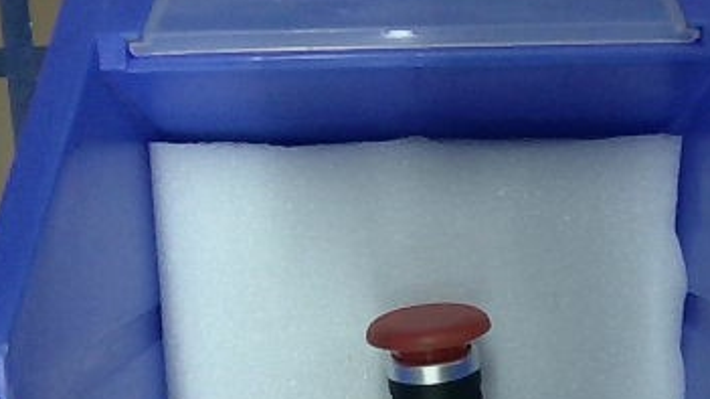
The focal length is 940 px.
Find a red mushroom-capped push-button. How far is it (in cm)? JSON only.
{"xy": [423, 333], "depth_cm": 28.0}
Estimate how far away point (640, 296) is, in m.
0.312
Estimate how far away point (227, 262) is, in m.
0.307
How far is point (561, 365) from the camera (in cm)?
31.6
